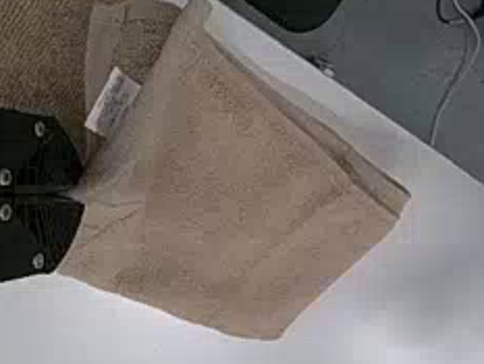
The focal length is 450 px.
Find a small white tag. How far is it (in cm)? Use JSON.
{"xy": [119, 92], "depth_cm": 23.1}
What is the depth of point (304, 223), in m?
0.333
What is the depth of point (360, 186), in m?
0.321
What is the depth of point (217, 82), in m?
0.256
